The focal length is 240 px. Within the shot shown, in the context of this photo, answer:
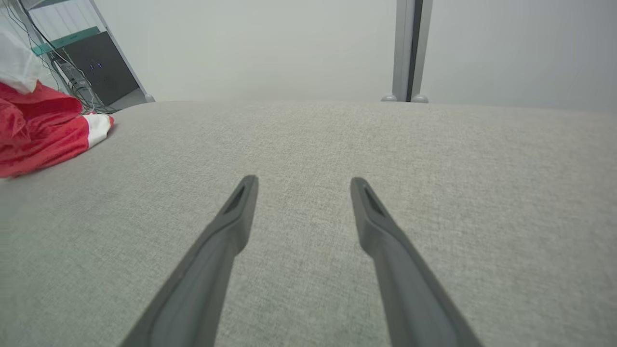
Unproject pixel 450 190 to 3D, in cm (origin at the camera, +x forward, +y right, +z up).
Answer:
(17.7, 10.9, -1.5)

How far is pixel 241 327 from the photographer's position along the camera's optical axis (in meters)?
0.131

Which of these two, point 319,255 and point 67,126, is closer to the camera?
point 319,255

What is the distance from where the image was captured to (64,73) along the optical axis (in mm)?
1432

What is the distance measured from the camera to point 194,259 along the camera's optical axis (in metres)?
0.066

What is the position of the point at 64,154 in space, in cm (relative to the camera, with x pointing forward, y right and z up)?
(34.5, -37.0, 2.4)

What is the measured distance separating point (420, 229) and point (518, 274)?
0.055 m

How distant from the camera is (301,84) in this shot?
2.182ft

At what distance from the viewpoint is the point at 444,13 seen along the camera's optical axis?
45.0 cm

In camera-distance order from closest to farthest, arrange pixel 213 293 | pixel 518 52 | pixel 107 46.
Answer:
pixel 213 293, pixel 518 52, pixel 107 46

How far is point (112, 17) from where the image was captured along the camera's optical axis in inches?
30.60

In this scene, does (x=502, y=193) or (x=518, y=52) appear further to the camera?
(x=518, y=52)

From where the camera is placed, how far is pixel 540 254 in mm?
131

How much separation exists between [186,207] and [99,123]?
12.83 inches

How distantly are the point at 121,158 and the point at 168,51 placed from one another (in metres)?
0.643

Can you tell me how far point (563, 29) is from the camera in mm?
388

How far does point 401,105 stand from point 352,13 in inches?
12.48
